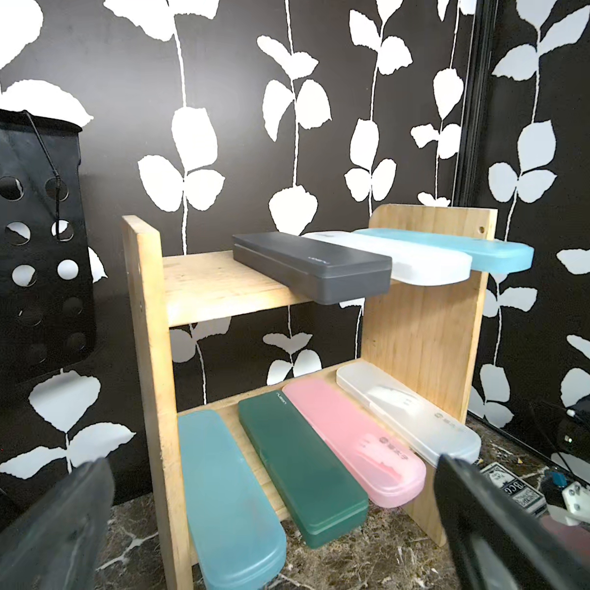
At full length, the pink case seen at (379, 459) measures close to 20 centimetres.
The pink case seen at (379, 459) appears at a camera distance of 36 centimetres.
